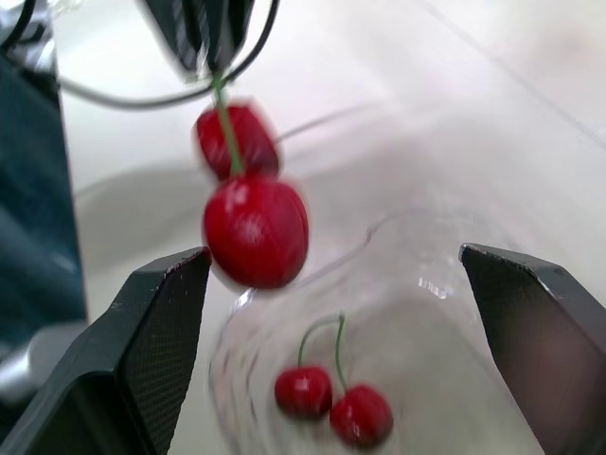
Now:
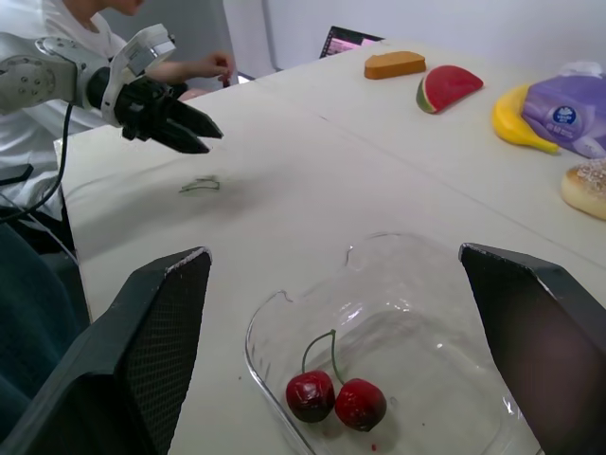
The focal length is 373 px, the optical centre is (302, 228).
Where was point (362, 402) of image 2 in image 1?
[363, 420]
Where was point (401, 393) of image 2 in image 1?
[417, 401]
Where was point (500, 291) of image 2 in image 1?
on the gripper
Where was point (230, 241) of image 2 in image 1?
hidden
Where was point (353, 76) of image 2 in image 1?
out of view
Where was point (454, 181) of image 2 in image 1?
[551, 89]
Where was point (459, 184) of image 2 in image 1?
[557, 94]
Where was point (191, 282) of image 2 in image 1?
on the gripper
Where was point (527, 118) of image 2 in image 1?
out of view
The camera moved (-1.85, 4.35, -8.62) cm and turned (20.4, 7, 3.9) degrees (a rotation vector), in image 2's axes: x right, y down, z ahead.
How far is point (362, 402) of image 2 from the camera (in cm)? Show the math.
In image 1: (363, 420)
Lens distortion: small
Without the rotation = (363, 420) rotated by (-20.4, -7, -3.9) degrees = (350, 625)
Parallax in y = 625 - 402 = 223 px
Pixels from centre = 625 - 228 = 397 px
Depth = (focal length · move down - pixels from centre · move ahead) / parallax = (373 · 4.35 - 397 · (-8.62)) / 223 = (1622.55 - (-3422.14)) / 223 = 5044.69 / 223 = 22.6 cm
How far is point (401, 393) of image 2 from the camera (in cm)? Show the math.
In image 1: (417, 401)
Lens distortion: small
Without the rotation = (417, 401) rotated by (-20.4, -7, -3.9) degrees = (412, 583)
Parallax in y = 583 - 393 = 190 px
Pixels from centre = 583 - 228 = 355 px
Depth = (focal length · move down - pixels from centre · move ahead) / parallax = (373 · 4.35 - 355 · (-8.62)) / 190 = (1622.55 - (-3060.1)) / 190 = 4682.65 / 190 = 24.6 cm
